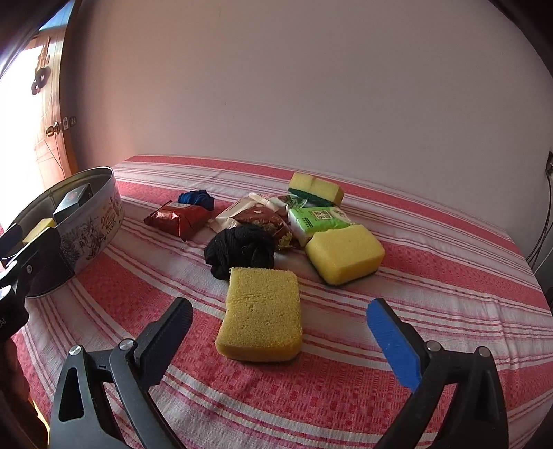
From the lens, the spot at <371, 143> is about 33.5 cm away.
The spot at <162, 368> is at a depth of 6.4 cm.
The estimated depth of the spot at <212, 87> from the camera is 36.1 cm.
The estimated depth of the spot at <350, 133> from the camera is 33.9 cm.
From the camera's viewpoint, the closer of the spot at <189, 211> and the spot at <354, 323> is the spot at <354, 323>.
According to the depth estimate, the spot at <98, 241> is 18.3 cm from the camera.
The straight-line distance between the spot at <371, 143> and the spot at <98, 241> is 44.6 cm.
